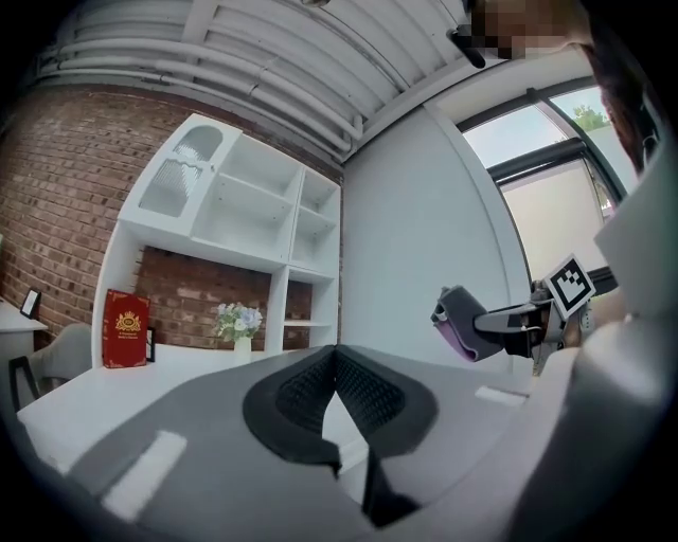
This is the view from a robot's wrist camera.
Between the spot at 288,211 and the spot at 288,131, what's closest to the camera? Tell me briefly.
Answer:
The spot at 288,211, it seems.
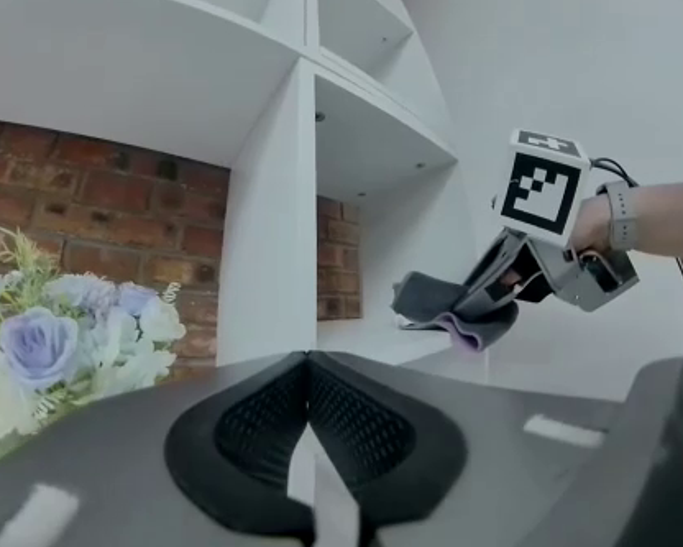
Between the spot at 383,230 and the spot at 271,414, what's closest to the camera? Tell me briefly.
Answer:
The spot at 271,414, it seems.
